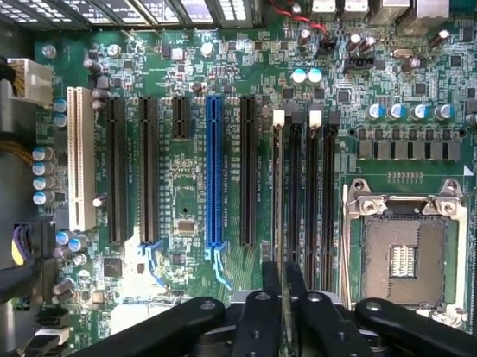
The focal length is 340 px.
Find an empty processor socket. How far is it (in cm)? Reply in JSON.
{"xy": [402, 260], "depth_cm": 20.7}
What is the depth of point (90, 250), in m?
0.217
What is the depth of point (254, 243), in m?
0.211
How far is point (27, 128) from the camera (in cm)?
21.2
